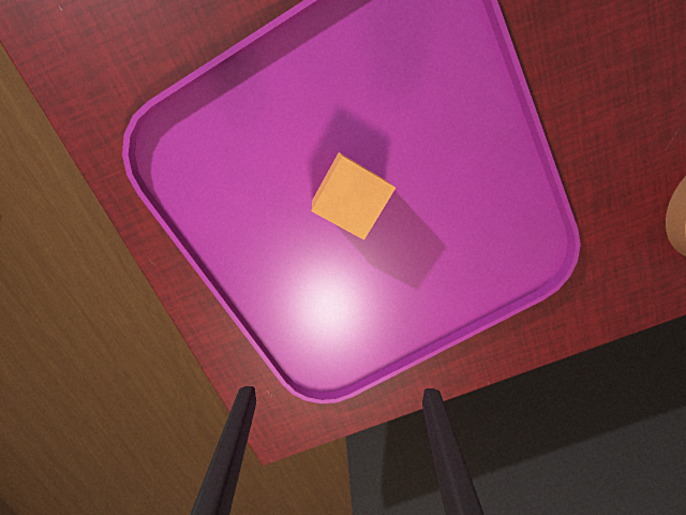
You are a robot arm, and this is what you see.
Tell me the distance between the camera and pixel (468, 250). [m]

Around 0.299 m.

Tell me the distance between the camera and pixel (538, 334). [m]

Around 0.332 m.

Tell me the distance between the camera and the tray located at (399, 121). [m]

Around 0.264 m.

Tell me the distance between the camera and the block located at (352, 196). [m]

Around 0.239 m.

Tell me the distance between the camera and pixel (506, 467). [m]

Around 0.597 m.

Tell me the distance between the camera and pixel (196, 380). [m]

Around 1.396 m.

Given 0.5 m, is pixel (519, 76) nearer the camera than that?

Yep.

Report the point-to-point distance between the block located at (352, 196) and the tray located at (399, 121). [m]

Around 0.070 m.

